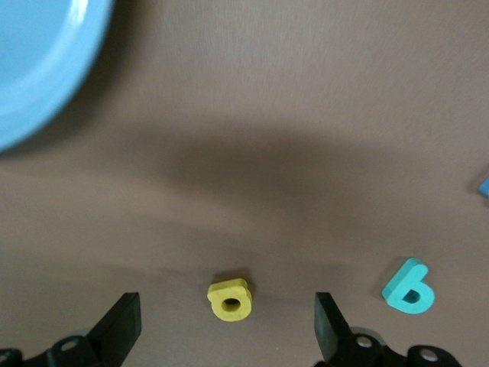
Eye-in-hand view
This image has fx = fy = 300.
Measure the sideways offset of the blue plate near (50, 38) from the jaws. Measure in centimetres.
7.6 centimetres to the left
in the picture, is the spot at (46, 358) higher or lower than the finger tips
lower
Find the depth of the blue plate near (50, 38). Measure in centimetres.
13.0 centimetres
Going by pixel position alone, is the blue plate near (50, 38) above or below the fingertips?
above
